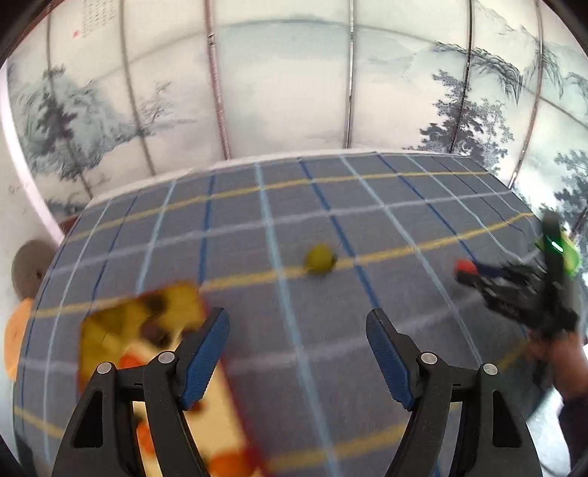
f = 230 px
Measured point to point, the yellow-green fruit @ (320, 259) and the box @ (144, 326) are 23 centimeters apart.
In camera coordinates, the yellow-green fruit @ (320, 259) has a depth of 28 centimeters.
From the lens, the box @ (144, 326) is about 22 centimeters away.
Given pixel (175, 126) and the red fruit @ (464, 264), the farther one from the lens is pixel (175, 126).
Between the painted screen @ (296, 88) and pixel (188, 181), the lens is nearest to pixel (188, 181).
